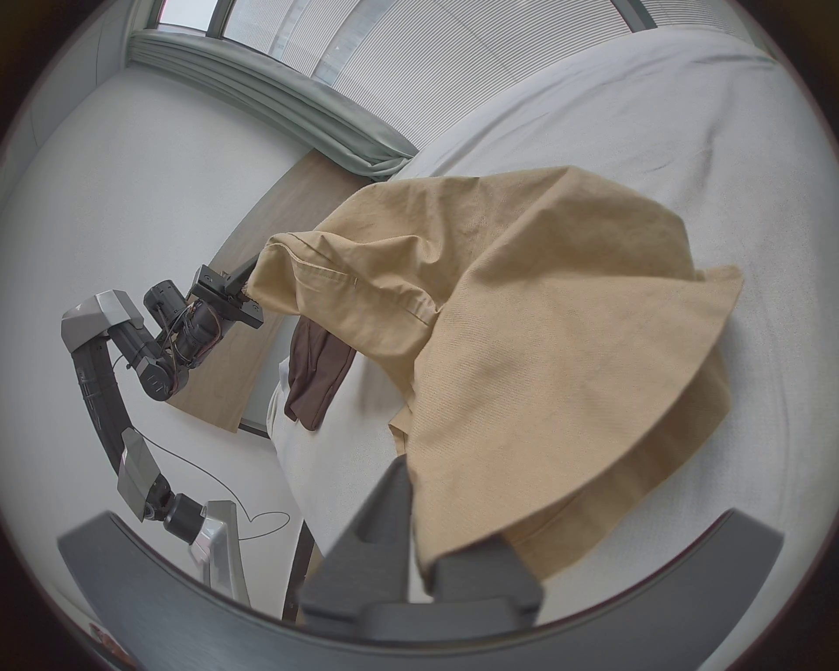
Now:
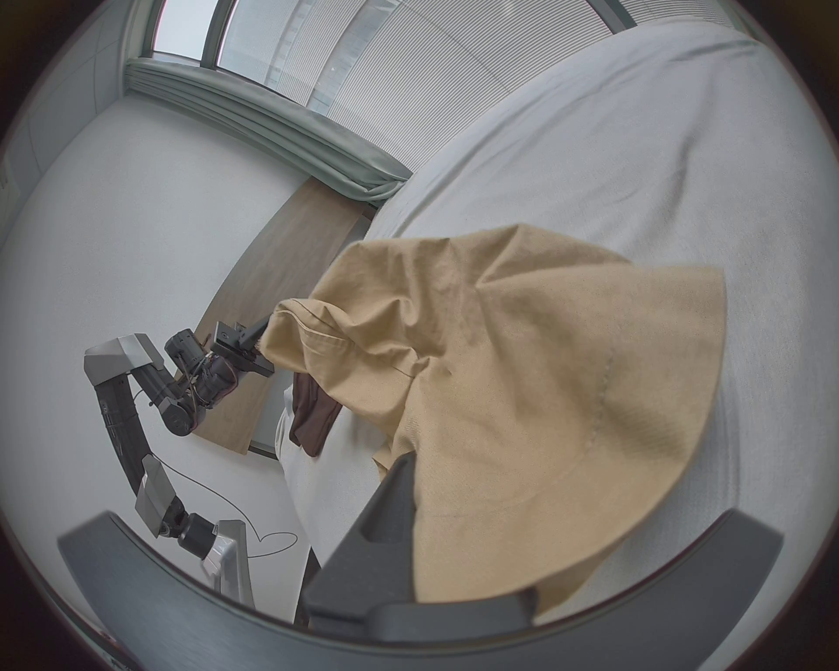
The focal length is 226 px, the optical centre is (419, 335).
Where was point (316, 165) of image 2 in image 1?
[320, 137]
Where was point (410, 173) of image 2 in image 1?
[417, 151]
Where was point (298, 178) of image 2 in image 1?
[300, 150]
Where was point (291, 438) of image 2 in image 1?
[286, 412]
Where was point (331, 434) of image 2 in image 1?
[332, 405]
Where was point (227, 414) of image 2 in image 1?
[218, 389]
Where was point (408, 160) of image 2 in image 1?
[414, 138]
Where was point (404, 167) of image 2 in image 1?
[411, 145]
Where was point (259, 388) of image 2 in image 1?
[252, 363]
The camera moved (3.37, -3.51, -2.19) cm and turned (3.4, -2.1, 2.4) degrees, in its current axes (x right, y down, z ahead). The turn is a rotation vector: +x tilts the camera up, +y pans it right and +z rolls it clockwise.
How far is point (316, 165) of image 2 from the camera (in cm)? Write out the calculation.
Match in image 1: (320, 137)
Lens distortion: too large to triangulate
Depth by eye ≈ 99.8 cm
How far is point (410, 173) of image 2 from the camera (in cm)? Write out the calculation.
Match in image 1: (417, 151)
Lens distortion: too large to triangulate
Depth by eye ≈ 112.1 cm
